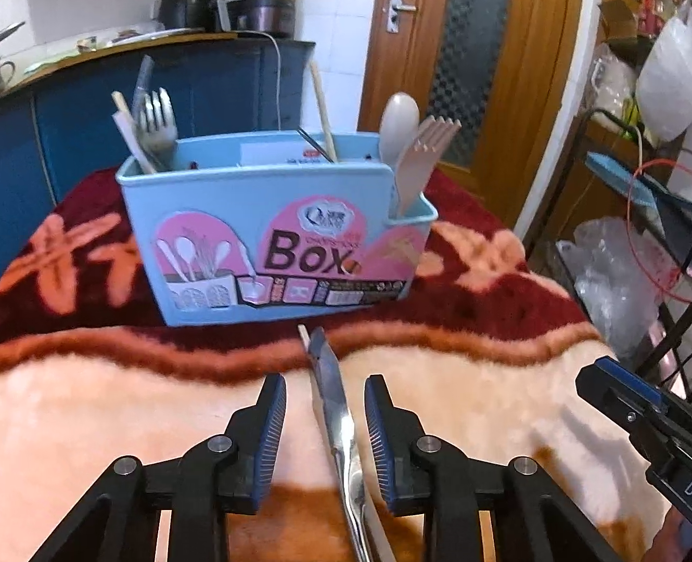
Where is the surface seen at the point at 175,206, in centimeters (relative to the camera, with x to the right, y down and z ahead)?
(-8.5, -3.8, 14.2)

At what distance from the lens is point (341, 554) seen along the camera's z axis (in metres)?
0.11

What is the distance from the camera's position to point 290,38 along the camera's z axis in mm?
1126

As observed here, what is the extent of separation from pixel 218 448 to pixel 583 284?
48.3 cm

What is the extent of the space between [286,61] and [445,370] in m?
1.37

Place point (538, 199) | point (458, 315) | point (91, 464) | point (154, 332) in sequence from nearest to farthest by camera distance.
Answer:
point (91, 464) < point (154, 332) < point (458, 315) < point (538, 199)

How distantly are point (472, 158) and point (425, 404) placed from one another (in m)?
1.40

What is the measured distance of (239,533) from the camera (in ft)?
0.35

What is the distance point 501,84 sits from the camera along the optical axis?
1.05 m

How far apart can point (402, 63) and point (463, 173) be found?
568 millimetres

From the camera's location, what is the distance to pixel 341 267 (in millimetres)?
199

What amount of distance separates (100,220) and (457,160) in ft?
4.58

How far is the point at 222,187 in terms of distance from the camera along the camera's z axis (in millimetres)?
142

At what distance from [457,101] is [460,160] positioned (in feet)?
0.91

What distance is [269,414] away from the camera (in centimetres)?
9.0

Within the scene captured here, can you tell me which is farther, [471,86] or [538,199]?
[538,199]

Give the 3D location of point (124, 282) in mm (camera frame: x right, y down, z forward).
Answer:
(-176, -1, 213)

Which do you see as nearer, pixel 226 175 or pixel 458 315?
pixel 226 175

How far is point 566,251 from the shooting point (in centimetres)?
46.0

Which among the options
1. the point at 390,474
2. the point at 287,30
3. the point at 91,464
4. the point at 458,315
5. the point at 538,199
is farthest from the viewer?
the point at 538,199

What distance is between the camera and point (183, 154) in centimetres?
17.7

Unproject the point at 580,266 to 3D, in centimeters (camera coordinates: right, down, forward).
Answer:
(36.9, -2.8, 40.8)

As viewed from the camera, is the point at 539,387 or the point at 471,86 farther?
the point at 471,86
